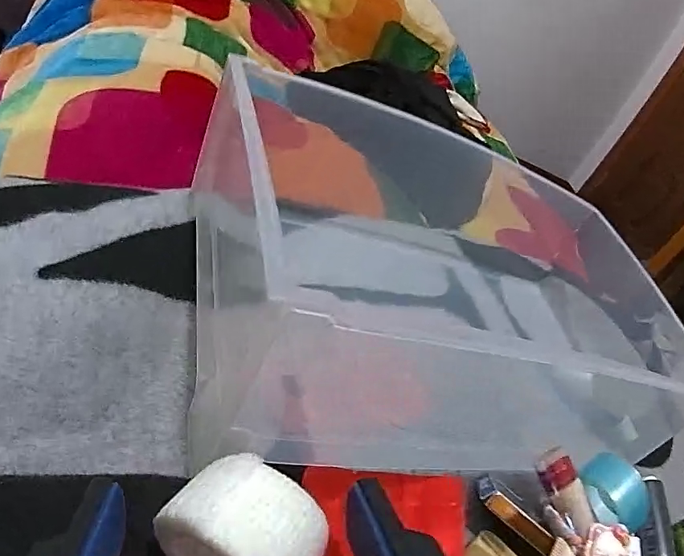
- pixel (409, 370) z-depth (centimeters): 11.9
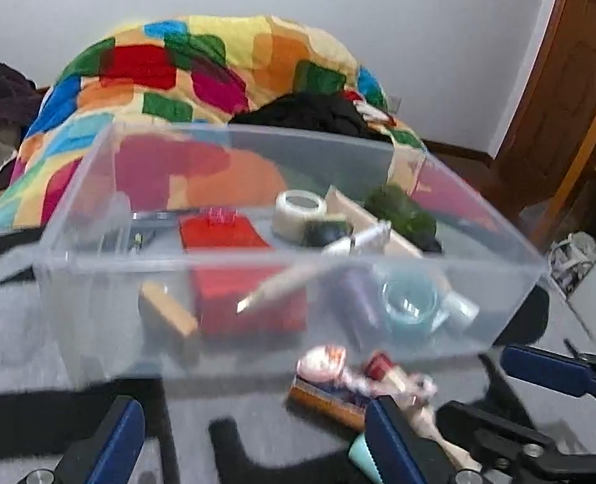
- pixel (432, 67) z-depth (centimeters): 189.2
